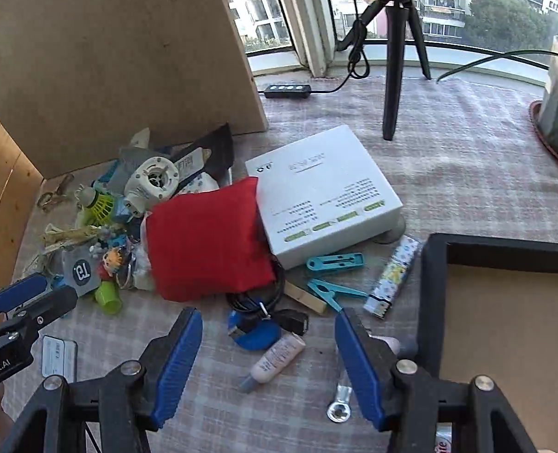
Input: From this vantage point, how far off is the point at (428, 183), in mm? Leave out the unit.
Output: 276
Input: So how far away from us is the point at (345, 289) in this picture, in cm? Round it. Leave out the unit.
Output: 24
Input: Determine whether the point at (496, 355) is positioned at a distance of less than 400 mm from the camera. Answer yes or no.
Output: Yes
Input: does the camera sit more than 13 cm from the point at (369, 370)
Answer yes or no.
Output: No
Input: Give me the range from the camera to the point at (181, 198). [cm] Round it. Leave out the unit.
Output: 26
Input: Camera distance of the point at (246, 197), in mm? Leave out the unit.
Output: 252
